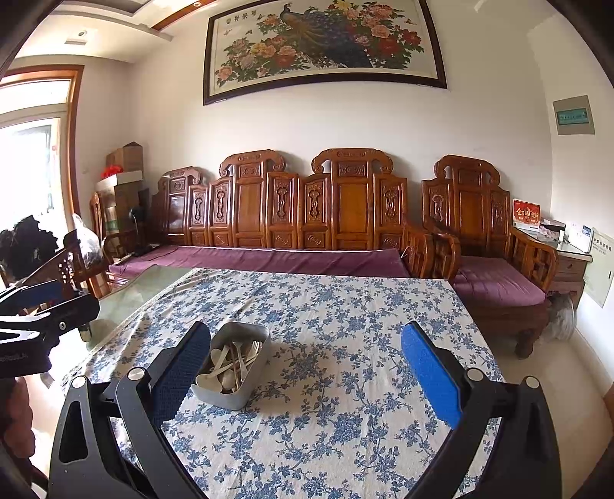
Check if the spot at pixel (244, 254) is closer to camera than the tin at (246, 392).
(1) No
(2) Yes
1
Check if the spot at pixel (194, 217) is closer to camera than the spot at pixel (330, 62).
(1) Yes
(2) No
2
Check if the spot at pixel (339, 107) is closer to camera than the spot at pixel (211, 203).
(1) No
(2) Yes
2
Check if the spot at pixel (301, 113) is closer to camera than the spot at pixel (170, 196).
(1) Yes
(2) No
1
Estimate the distance that separates the tin at (246, 392) and the spot at pixel (330, 62).
(1) 1.80 m
(2) 3.96 m
1
What distance is there between the spot at pixel (244, 254) and the spot at pixel (211, 203)?
(1) 0.25 m
(2) 0.56 m
2
